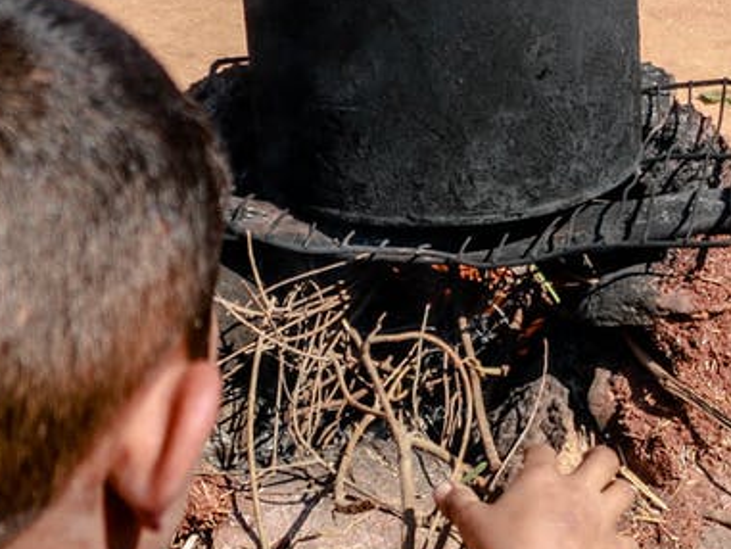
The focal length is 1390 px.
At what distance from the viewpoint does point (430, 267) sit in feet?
11.1

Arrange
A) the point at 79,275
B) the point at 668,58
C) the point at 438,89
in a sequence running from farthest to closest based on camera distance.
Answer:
the point at 668,58
the point at 438,89
the point at 79,275

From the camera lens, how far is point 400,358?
11.1 ft

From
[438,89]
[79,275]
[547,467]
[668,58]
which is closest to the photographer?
[79,275]

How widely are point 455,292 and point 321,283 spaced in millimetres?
325

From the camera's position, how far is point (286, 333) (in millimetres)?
3332

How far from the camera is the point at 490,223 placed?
314 centimetres

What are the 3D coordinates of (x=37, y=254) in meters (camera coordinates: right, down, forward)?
(-0.24, -0.01, 1.08)

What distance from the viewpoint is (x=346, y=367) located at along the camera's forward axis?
3.30 m

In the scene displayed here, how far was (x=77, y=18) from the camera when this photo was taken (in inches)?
46.7

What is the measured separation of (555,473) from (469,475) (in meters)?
1.34

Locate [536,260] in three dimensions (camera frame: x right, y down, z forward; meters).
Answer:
(0.38, -0.03, 3.08)

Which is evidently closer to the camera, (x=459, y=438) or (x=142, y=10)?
(x=459, y=438)

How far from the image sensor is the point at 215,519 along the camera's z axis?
3168 mm

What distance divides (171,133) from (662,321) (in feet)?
7.08

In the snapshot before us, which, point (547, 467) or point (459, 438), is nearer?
point (547, 467)

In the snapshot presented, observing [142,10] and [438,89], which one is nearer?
[438,89]

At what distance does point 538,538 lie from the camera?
1.75m

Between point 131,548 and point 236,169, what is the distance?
2.35 meters

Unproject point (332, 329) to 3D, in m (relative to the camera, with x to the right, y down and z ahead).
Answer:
(-0.07, 0.13, 3.33)

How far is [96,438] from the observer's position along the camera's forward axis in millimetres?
1157

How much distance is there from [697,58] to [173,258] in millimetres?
5019

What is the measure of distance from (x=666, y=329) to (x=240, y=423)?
3.48ft
